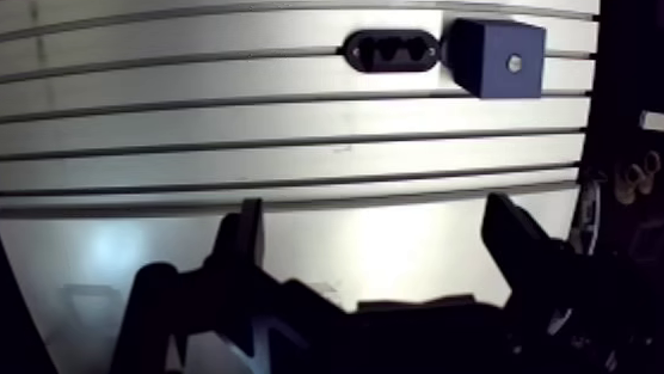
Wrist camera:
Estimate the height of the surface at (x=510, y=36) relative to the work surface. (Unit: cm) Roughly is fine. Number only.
7
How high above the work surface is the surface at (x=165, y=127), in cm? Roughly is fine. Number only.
0
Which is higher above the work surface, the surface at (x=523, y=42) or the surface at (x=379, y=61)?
surface at (x=523, y=42)
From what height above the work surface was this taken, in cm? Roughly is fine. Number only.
48
